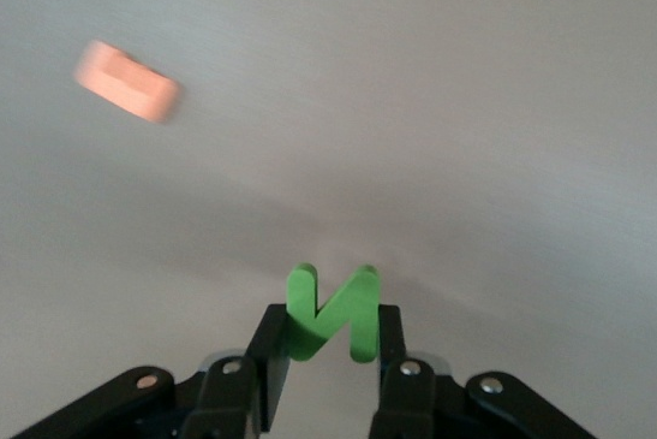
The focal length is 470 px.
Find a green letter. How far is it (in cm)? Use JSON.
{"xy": [353, 303], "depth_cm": 15.2}
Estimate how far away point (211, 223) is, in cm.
20.1
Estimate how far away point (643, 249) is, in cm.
20.9
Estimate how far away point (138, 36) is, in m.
0.192
